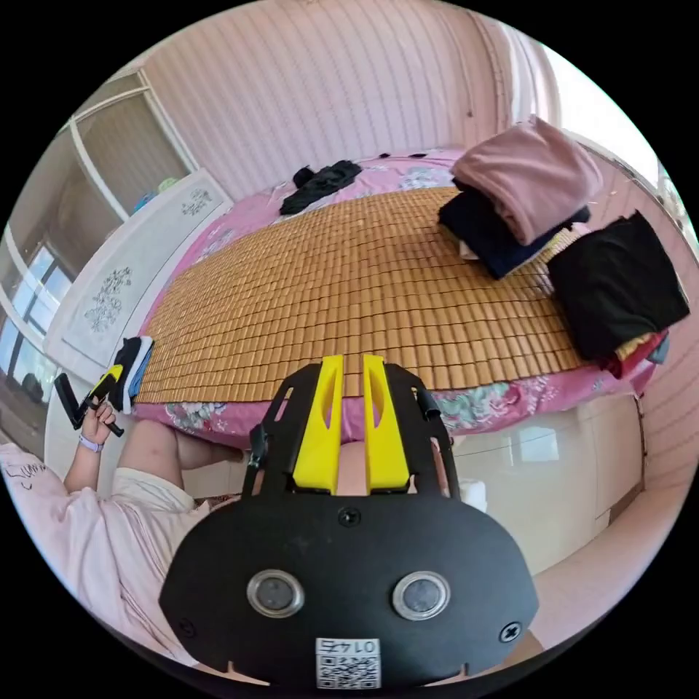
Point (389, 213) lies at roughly 577 mm from the camera.
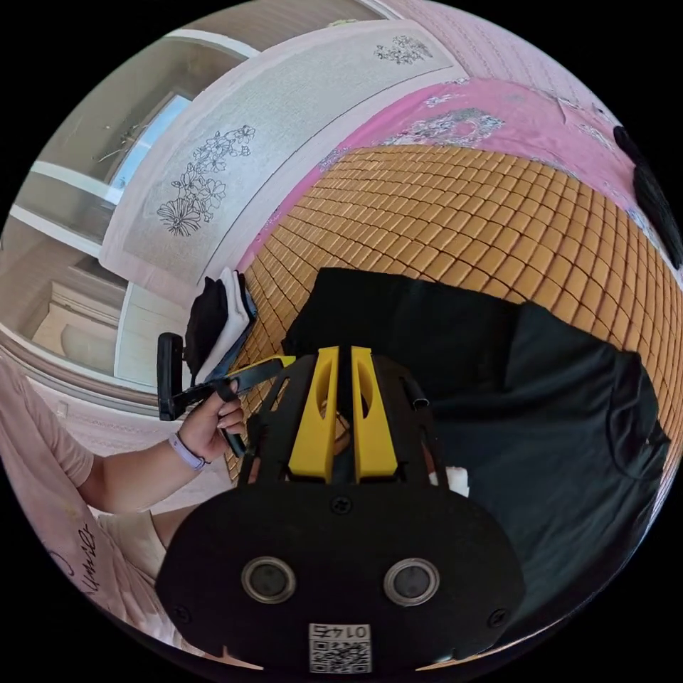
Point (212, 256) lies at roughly 537 mm from the camera.
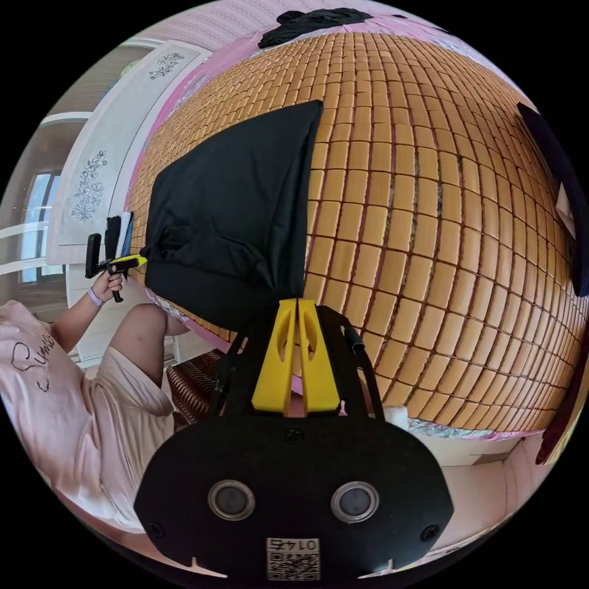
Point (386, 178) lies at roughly 128 mm from the camera.
